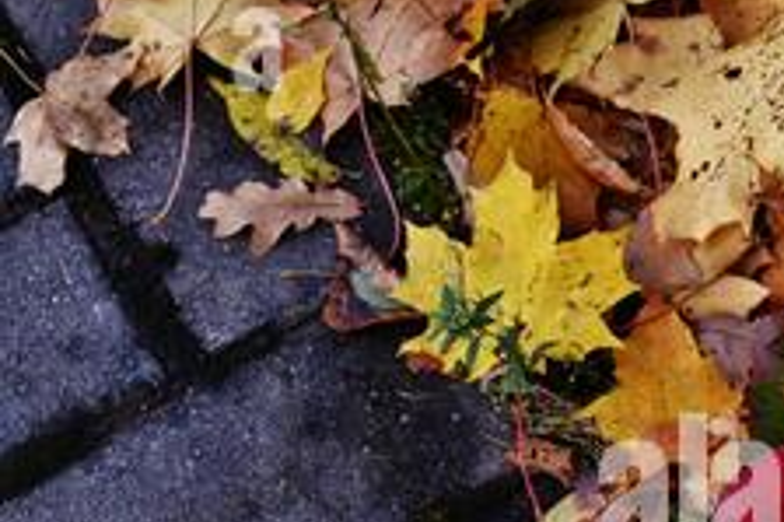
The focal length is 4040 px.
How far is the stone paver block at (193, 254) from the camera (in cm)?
157.9
